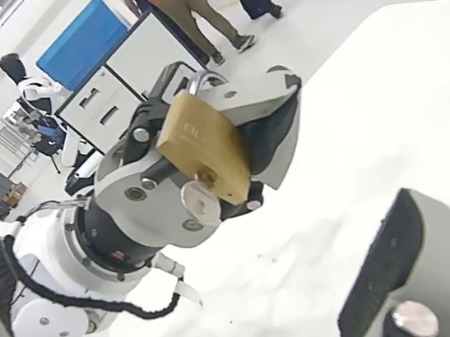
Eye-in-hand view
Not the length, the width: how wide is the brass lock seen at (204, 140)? 1.3 inches
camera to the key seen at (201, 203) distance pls 7.9 inches
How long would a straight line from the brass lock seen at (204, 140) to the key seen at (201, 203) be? 1.7 inches
